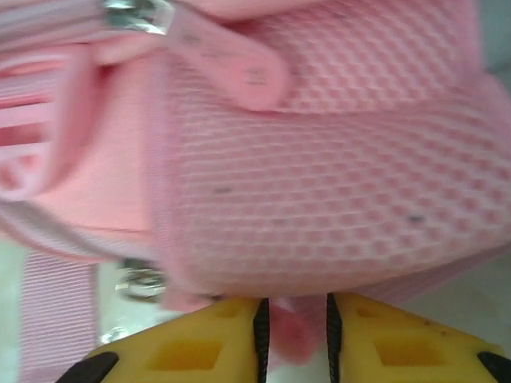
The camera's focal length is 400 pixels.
Suppose the strap @ 59,334 gets bumped leftward in the photo. Does that move it toward the centre?
=> No.
Splitting the image down the middle, would the left piece hold less or more of the pink bag fabric @ 397,109 than the right piece?
=> Less.
A laser rangefinder at the camera fires one pulse that strikes both the strap @ 59,334 and the pink plastic buckle @ 37,94. Does the reflection off the strap @ 59,334 come back later?
=> Yes.
Using clock directions with 12 straight ahead, is the pink plastic buckle @ 37,94 nearer 9 o'clock or 3 o'clock for someone behind the camera facing the same way?
=> 9 o'clock.
Which thirds line could the pink bag fabric @ 397,109 reach without crossing the centre of the frame: left or right?
=> Right.
